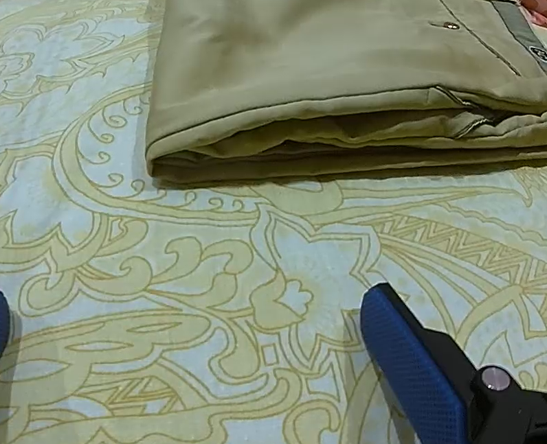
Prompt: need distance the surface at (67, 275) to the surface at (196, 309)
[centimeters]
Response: 4.1

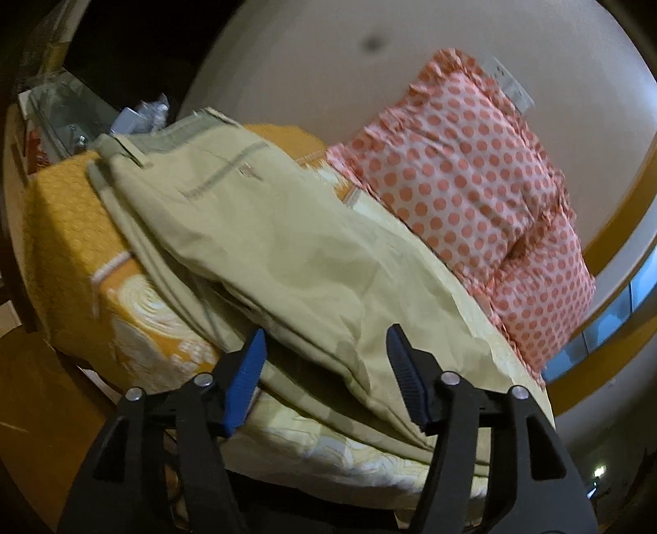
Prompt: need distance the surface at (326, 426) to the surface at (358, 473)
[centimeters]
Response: 4.2

